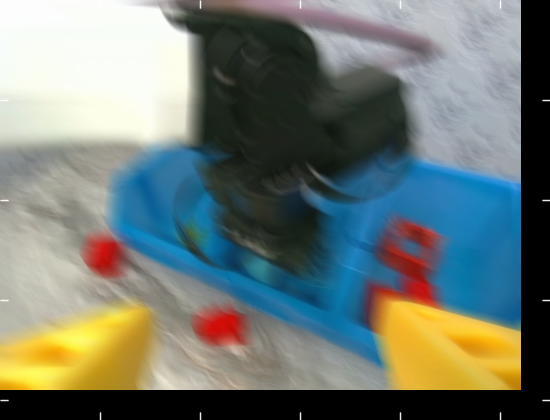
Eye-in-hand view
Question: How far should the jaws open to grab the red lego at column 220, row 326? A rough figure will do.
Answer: 0.05m, roughly.

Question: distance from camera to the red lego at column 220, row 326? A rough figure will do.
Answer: I'd say 0.34m.

